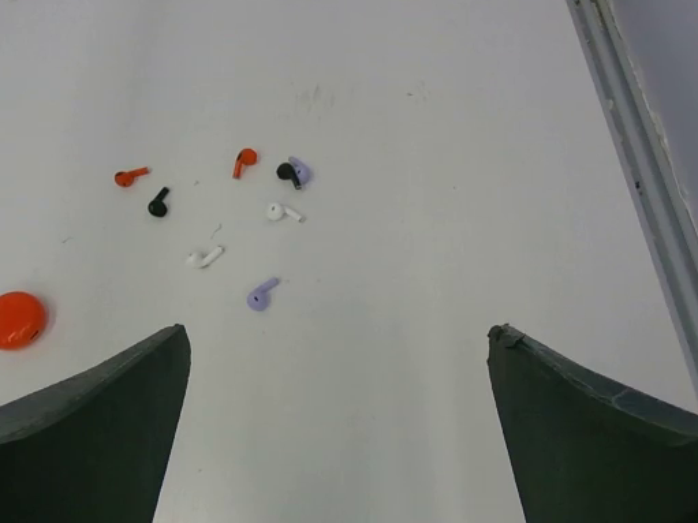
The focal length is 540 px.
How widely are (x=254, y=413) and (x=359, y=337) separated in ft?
0.320

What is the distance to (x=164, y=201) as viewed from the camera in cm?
48.7

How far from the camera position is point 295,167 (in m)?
0.489

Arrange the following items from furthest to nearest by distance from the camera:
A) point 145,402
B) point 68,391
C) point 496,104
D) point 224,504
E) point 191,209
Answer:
point 496,104 → point 191,209 → point 224,504 → point 145,402 → point 68,391

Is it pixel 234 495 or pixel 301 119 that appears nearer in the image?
pixel 234 495

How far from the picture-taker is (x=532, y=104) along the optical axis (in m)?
0.521

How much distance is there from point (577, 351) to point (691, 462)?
1.199 feet

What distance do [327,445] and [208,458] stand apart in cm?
8.6

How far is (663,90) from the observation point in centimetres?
54.6

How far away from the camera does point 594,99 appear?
0.521m

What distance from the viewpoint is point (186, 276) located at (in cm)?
44.9

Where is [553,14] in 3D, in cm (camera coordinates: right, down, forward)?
(22.1, -26.6, 58.0)

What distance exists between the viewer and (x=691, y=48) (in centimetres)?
49.8

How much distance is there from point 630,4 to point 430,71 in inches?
10.09

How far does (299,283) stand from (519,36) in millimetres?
360

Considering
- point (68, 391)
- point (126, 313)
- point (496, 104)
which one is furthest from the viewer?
point (496, 104)

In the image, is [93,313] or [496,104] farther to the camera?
[496,104]

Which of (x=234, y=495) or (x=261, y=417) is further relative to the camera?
(x=261, y=417)

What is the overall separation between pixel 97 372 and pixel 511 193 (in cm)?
42.4

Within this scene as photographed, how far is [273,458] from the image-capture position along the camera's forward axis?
37.6 centimetres

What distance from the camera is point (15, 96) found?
562 mm

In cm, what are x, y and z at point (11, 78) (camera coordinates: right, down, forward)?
(-36.6, -19.9, 57.5)

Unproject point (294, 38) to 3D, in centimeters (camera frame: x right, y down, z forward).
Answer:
(-5.9, -24.1, 58.1)
